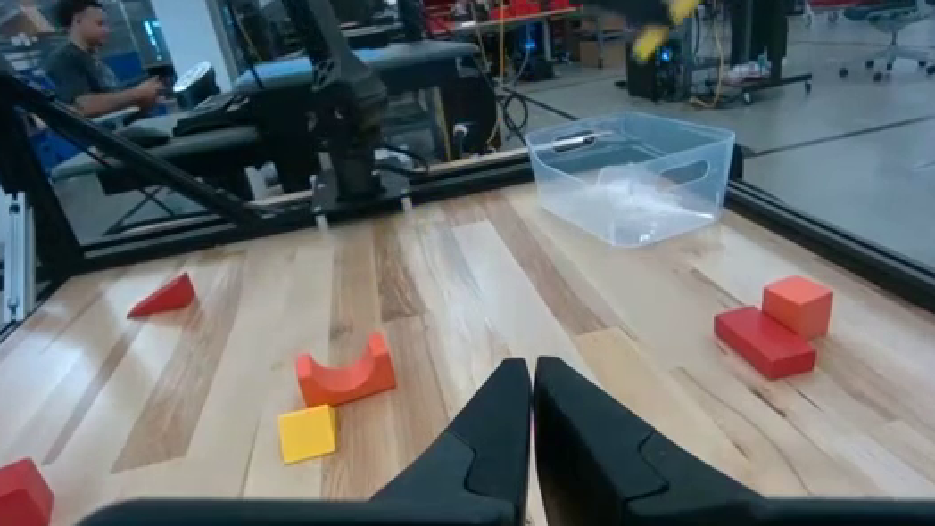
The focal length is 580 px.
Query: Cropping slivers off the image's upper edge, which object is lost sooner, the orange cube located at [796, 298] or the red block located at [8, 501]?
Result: the orange cube
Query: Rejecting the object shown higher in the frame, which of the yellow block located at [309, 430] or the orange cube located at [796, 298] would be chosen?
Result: the yellow block
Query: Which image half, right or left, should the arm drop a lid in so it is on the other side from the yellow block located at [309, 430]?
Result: right
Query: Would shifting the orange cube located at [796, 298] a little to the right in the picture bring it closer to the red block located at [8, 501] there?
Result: no
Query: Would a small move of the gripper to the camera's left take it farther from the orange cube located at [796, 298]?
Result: yes
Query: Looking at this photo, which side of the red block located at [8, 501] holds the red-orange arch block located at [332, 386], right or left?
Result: right
